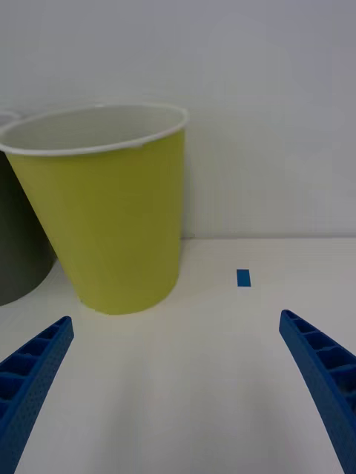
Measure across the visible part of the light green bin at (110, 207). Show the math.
True size ≈ 27.5 cm
Edge pixels: (94, 106), (94, 309)
Apparent size = 309 − 106 = 203 px
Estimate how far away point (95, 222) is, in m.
0.29
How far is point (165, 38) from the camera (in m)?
0.36
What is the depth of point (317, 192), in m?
0.46
